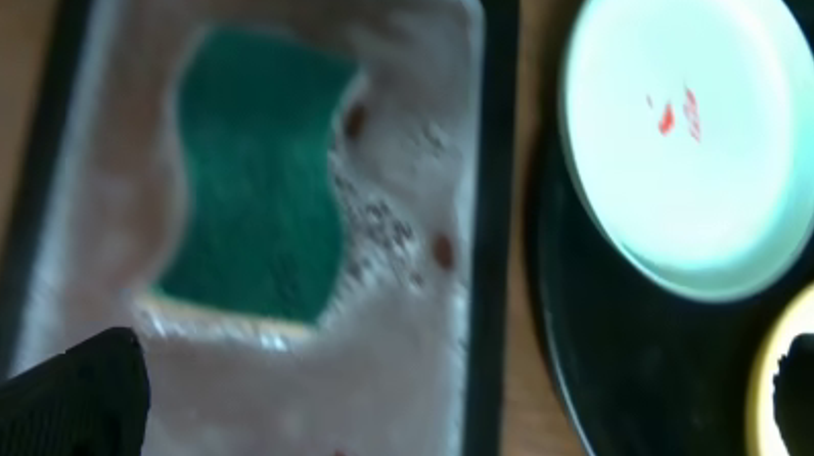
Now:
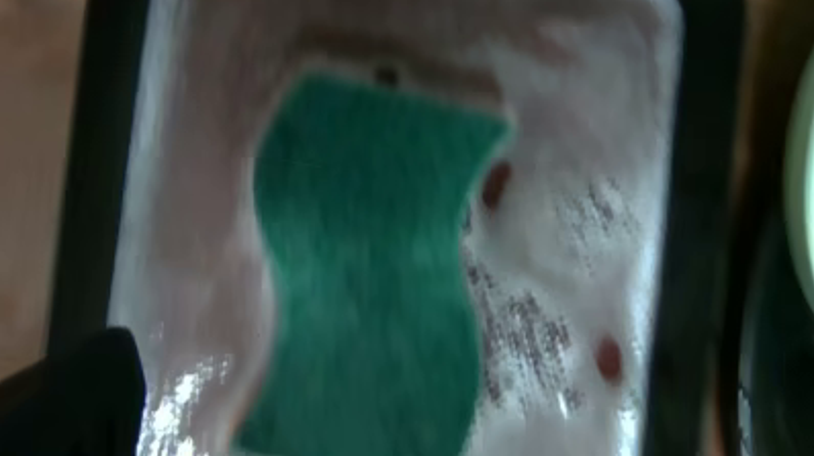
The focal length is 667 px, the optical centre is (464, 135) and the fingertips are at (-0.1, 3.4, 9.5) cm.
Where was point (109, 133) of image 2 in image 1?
[63, 69]
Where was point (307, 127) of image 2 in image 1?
[217, 64]
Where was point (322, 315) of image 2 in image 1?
[225, 197]
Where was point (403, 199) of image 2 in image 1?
[286, 113]
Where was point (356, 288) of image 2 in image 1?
[252, 173]
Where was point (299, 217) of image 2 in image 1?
[209, 127]
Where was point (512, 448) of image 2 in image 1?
[371, 314]
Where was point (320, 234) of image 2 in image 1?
[225, 138]
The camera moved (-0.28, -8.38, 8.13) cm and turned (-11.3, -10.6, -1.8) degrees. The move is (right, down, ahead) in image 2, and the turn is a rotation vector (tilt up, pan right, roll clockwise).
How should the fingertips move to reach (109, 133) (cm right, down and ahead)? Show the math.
In image 1: (63, 69)
Lens distortion: small
With the camera's turn undone = (63, 69) rotated by (11.3, 10.6, 1.8) degrees = (208, -67)
Shift in y = -67 - 133 = -200 px
Pixels from centre = -67 - 135 = -202 px
Depth = (focal length · move down - pixels from centre · move ahead) / shift = (667 · (-8.38) - (-202) · 8.13) / (-200) = (-5589.46 - (-1642.26)) / (-200) = -3947.2 / (-200) = 19.7 cm
Right of the camera = (x - centre x) · depth / focal length = (109 - 464) · 19.7 / 667 = -10.5 cm
Down from the camera = (y - centre y) · depth / focal length = (133 - 135) · 19.7 / 667 = -0.1 cm
Offset = (right, down, depth) - fingertips = (-10.5, -0.1, 19.7) - (-0.1, 3.4, 9.5) = (-10.4, -3.5, 10.2) cm
Between the fingers? no
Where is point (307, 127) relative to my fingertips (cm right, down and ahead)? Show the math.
In image 1: (217, 64)
Lens distortion: small
With the camera's turn undone = (217, 64) rotated by (11.3, 10.6, 1.8) degrees = (347, -73)
Shift in y = -73 - 127 = -200 px
Pixels from centre = -73 - 135 = -208 px
Depth = (focal length · move down - pixels from centre · move ahead) / shift = (667 · (-8.38) - (-208) · 8.13) / (-200) = (-5589.46 - (-1691.04)) / (-200) = -3898.42 / (-200) = 19.5 cm
Right of the camera = (x - centre x) · depth / focal length = (307 - 464) · 19.5 / 667 = -4.6 cm
Down from the camera = (y - centre y) · depth / focal length = (127 - 135) · 19.5 / 667 = -0.2 cm
Offset = (right, down, depth) - fingertips = (-4.6, -0.2, 19.5) - (-0.1, 3.4, 9.5) = (-4.5, -3.6, 10.0) cm
Between the fingers? no
